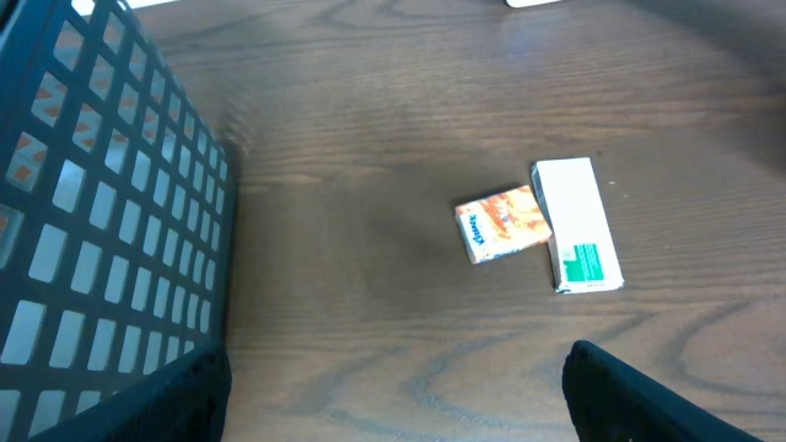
> Would a 4 in advance of the TCP along its approach vector fall short of the grey basket at (118,165)? (yes/no)
Yes.
> On which side, left or right, of the fingers is the grey basket at (118,165)?
Left.
